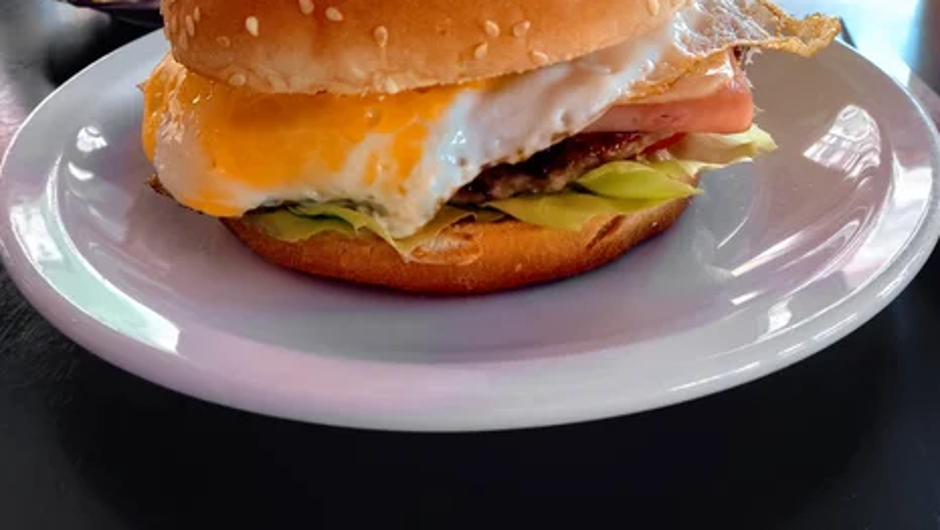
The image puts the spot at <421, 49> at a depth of 0.280 m.
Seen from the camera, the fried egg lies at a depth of 0.286 m.
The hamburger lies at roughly 0.281 m from the camera.
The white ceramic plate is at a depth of 0.266 m.
